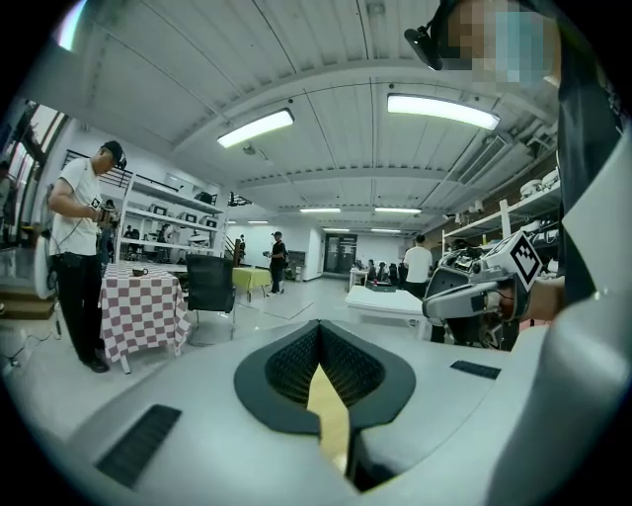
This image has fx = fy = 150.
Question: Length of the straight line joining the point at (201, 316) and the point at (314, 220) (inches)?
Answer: Approximately 171.1in.

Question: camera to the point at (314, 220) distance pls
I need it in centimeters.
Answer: Approximately 528.0cm.

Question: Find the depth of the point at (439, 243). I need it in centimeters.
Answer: Approximately 390.7cm.

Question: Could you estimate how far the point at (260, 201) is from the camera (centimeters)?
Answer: Approximately 470.9cm.

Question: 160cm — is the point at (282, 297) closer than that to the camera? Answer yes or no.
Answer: No.

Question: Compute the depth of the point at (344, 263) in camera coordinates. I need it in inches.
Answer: Approximately 206.6in.

